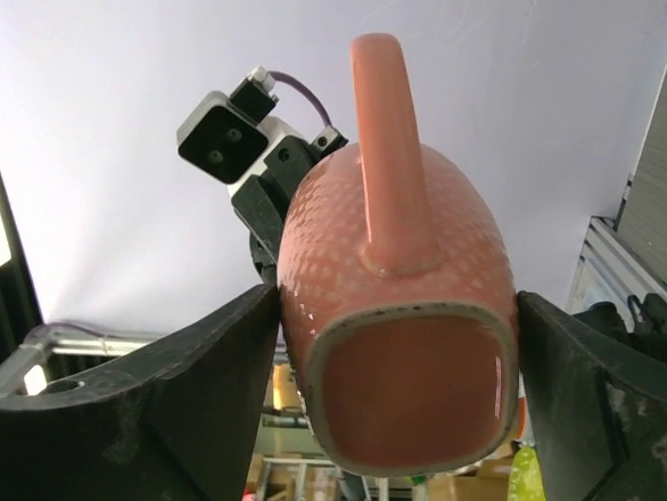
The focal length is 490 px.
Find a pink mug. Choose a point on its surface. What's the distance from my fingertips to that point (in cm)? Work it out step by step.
Where the fingertips would meet: pixel (395, 295), depth ≈ 14.9 cm
Pink mug: pixel (397, 280), depth ≈ 10.9 cm
Forward = object depth − fingertip depth = 10.9 − 14.9 = -4.0 cm
Right of the fingertips ≈ 0.1 cm
Down from the fingertips ≈ -0.8 cm
Total distance = √(forward² + right² + down²) = √((-4.0)² + 0.1² + (-0.8)²) = 4.1 cm
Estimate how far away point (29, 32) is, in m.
0.658
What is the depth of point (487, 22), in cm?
66.6
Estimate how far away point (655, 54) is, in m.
0.688
